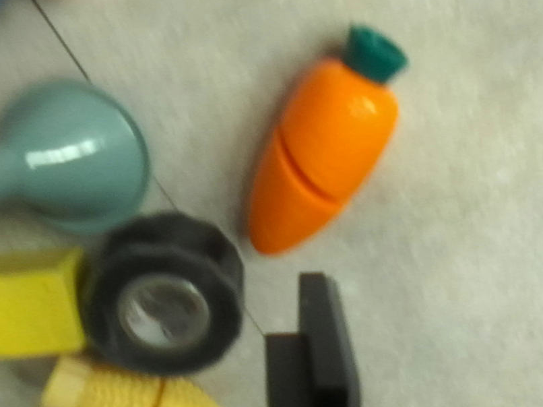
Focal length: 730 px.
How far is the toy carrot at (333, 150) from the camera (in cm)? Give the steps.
Physical size ≈ 3.2 cm
Edges: (280, 120), (370, 171)
Size in pixels = √((370 - 280)² + (171 - 120)²) = 103 px
Distance = focal length × physical size / size in pixels = 730 × 3.2 / 103 = 22.7 cm
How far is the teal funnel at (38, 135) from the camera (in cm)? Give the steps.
Physical size ≈ 4.0 cm
Edges: (30, 207), (45, 84)
Size in pixels = √((45 - 30)² + (207 - 84)²) = 124 px
Distance = focal length × physical size / size in pixels = 730 × 4.0 / 124 = 23.5 cm
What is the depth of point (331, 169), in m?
0.222
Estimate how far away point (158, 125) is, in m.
0.247
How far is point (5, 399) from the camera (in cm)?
30.5
